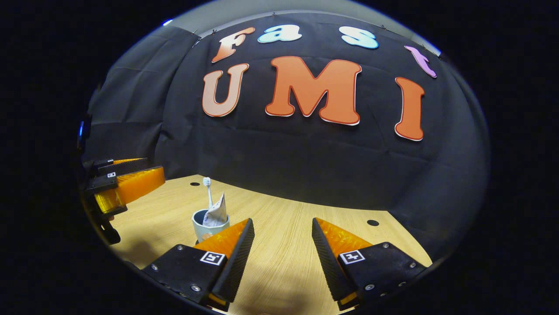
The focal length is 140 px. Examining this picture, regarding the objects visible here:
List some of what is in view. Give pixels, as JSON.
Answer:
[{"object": "cup", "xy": [208, 225]}]

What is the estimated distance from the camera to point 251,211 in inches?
19.97

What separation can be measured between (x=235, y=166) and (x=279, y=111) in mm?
369

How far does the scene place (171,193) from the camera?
509 millimetres

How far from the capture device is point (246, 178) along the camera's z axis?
672 millimetres

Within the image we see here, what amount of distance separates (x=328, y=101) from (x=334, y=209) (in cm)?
52.1

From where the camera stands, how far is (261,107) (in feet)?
1.82

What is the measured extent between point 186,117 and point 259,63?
23.18 inches

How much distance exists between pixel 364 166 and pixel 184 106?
1088 millimetres

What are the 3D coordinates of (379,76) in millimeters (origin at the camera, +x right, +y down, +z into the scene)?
(395, -387, 345)

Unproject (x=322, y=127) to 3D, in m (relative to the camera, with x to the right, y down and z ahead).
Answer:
(0.157, -0.146, 0.493)

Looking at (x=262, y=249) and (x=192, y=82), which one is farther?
(x=192, y=82)

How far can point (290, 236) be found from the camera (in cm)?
37.4

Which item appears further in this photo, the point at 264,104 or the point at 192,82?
the point at 192,82

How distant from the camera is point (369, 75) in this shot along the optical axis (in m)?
0.36

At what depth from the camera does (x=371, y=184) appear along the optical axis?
0.47 meters

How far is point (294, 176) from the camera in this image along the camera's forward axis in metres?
0.58

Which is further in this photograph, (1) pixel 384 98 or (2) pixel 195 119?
(2) pixel 195 119
